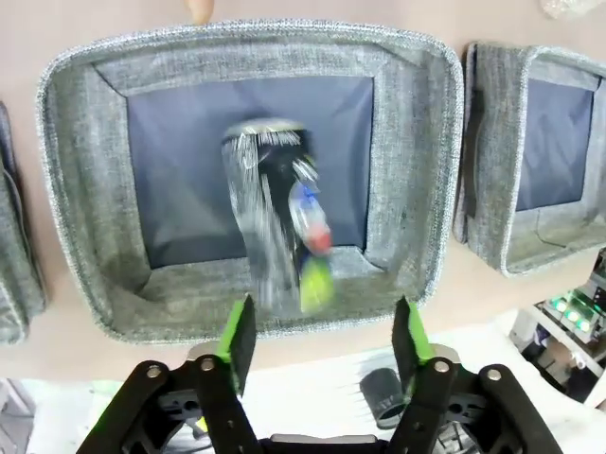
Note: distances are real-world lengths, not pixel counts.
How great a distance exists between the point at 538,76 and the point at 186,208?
0.394 metres

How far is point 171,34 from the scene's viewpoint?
165mm

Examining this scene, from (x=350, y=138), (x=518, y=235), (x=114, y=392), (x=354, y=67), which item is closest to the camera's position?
(x=354, y=67)

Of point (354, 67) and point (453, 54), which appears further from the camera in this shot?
point (354, 67)

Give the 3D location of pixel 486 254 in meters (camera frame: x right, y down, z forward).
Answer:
(0.179, 0.023, 0.309)

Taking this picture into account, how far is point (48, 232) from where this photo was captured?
26.3 cm

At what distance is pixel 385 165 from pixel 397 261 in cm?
9.3

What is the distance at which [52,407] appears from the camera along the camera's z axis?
0.419 m

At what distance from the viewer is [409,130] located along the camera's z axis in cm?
28.3

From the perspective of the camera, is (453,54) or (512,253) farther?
(512,253)

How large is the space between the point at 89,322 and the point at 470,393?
361 millimetres

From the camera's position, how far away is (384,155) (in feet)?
0.971

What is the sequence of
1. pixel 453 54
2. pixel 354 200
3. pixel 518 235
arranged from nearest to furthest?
1. pixel 453 54
2. pixel 354 200
3. pixel 518 235

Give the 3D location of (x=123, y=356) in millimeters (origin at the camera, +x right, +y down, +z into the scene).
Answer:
(-206, 141, 334)

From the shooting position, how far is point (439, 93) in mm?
230

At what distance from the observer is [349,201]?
31.2cm

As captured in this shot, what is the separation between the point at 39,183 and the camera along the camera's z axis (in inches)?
9.63

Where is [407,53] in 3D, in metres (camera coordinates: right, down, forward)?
(0.080, -0.140, 0.237)

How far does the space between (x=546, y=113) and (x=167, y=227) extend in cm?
42.9

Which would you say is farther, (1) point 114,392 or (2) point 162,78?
(1) point 114,392

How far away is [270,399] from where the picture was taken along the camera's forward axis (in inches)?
23.95

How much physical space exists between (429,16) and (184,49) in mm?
217

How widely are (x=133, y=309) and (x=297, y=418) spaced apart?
51.7 centimetres
